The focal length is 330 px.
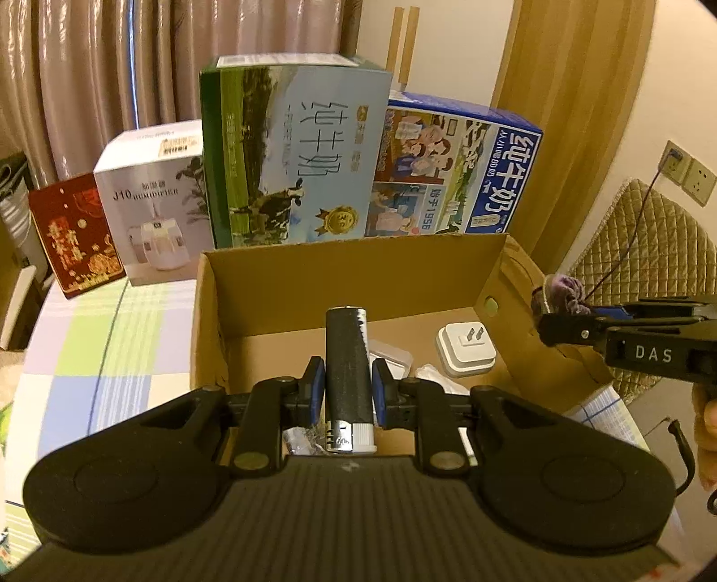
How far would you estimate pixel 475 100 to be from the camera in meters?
0.537

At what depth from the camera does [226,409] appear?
0.092 m

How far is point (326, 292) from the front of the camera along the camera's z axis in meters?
0.352

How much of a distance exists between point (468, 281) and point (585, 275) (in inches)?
24.72

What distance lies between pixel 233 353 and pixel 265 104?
269mm

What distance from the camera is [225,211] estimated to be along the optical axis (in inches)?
14.68

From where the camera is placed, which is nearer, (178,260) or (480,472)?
(480,472)

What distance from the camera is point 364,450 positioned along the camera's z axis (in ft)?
0.418

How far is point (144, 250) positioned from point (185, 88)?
0.966m

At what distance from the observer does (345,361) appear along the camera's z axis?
15.7 cm

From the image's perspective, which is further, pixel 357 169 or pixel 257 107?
pixel 357 169

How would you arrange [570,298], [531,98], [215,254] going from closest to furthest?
1. [570,298]
2. [215,254]
3. [531,98]

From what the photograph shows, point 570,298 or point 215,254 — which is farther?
point 215,254

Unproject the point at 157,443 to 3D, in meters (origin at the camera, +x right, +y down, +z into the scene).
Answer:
(-0.042, 0.035, 0.058)

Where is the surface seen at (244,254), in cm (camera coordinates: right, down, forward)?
(-9.5, -2.6, 28.9)

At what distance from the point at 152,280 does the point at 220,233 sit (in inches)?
4.95

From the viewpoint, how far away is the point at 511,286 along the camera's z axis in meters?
0.365

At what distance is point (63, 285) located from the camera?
342 mm

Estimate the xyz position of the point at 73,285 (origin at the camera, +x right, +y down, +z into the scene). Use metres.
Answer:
(-0.390, 0.001, 0.353)

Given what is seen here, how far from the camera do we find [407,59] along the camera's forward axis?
0.715 metres

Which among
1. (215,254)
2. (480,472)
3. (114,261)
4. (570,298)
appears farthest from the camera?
(114,261)

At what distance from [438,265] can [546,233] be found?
628 millimetres

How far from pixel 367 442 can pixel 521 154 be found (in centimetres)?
50.5
